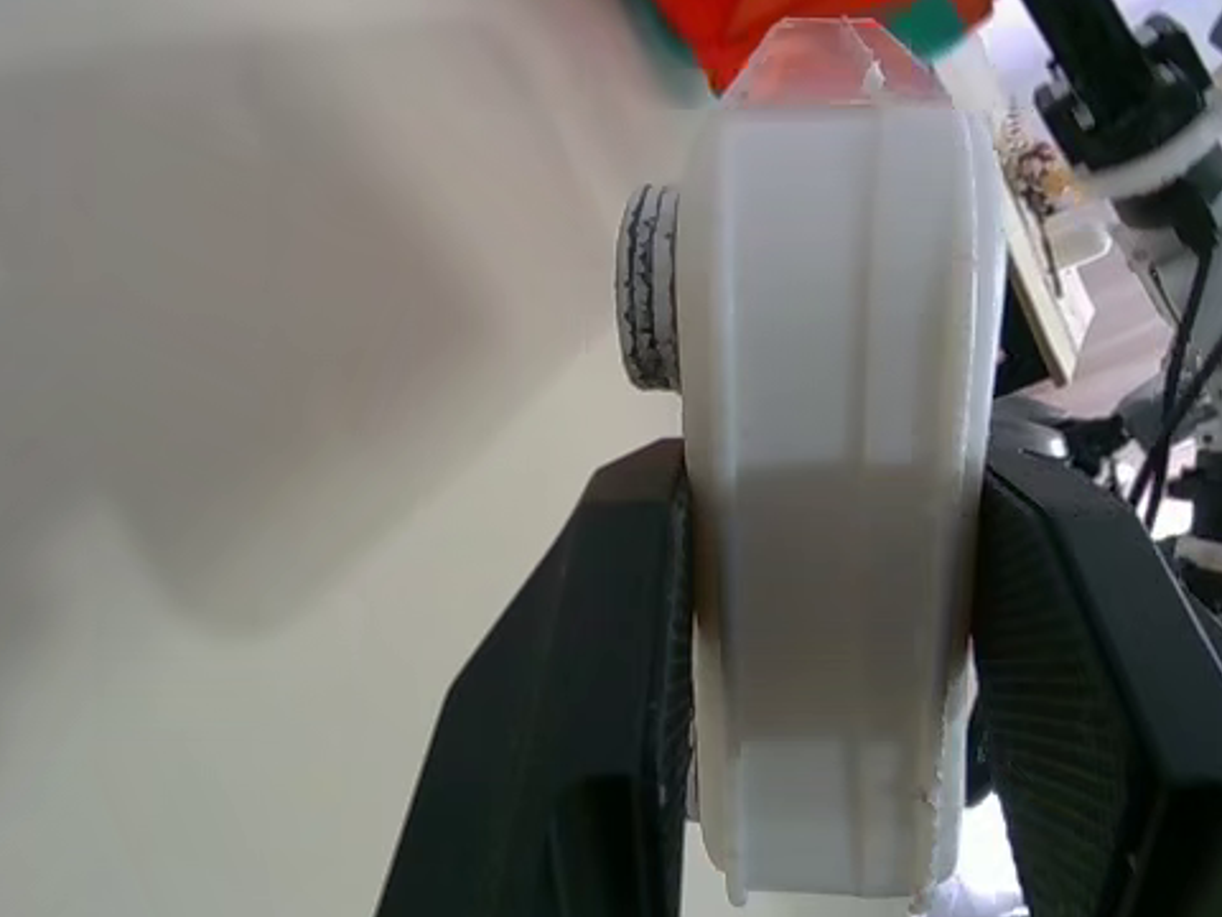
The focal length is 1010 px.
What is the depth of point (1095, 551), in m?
0.073
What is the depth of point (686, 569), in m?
0.083
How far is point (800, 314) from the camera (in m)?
0.081
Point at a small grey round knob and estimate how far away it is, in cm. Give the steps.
Location: (642, 281)
Edges: (645, 187), (648, 388)
Size in the image = sqrt((648 - 645)^2 + (388 - 187)^2) = 201 px
Real size: about 2.1 cm
Distance = focal length * real size / size in the image = 1010 * 2.1 / 201 = 10.6 cm
